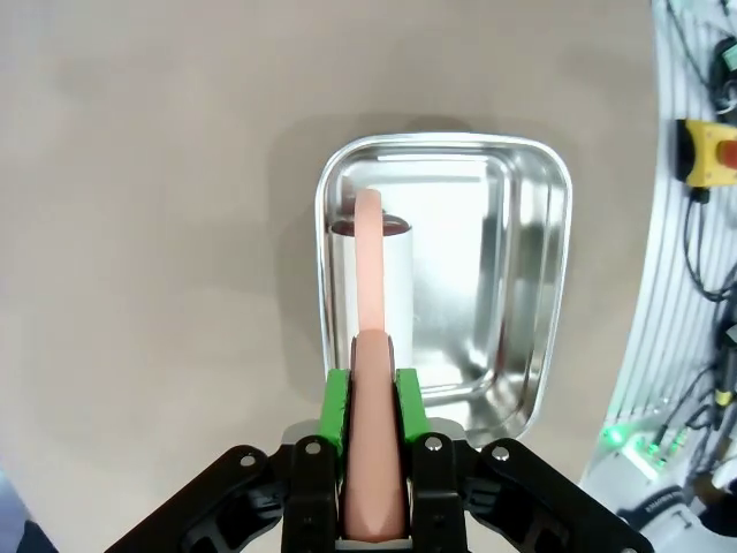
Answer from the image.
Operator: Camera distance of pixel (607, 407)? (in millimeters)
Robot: Pixel (607, 407) sits about 321 mm away.
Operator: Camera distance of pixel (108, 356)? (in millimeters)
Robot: Pixel (108, 356) sits about 245 mm away.
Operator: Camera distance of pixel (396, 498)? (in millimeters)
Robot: Pixel (396, 498) sits about 97 mm away.
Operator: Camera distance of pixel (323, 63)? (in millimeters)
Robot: Pixel (323, 63) sits about 207 mm away.
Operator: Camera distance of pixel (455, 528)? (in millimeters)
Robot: Pixel (455, 528) sits about 75 mm away.
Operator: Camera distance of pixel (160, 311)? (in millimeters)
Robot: Pixel (160, 311) sits about 240 mm away.
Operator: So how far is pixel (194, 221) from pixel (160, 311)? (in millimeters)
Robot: That's roughly 63 mm.
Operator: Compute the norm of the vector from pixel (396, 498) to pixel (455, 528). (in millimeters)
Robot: Approximately 24 mm.
